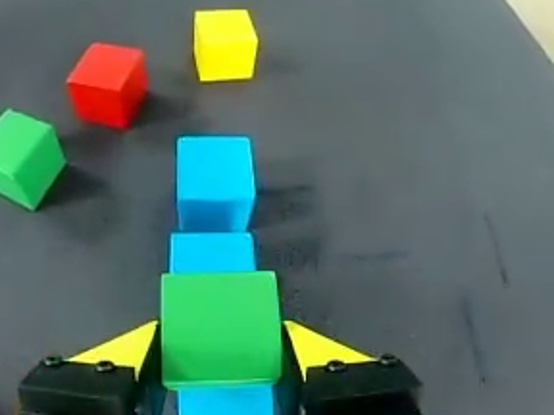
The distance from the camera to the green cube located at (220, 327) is 94 mm.
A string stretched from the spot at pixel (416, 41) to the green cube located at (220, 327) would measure 263 mm.
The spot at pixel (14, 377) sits 128 mm from the camera.
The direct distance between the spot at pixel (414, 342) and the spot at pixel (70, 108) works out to 208 mm.
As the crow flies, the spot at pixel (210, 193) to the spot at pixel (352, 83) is 131 mm.
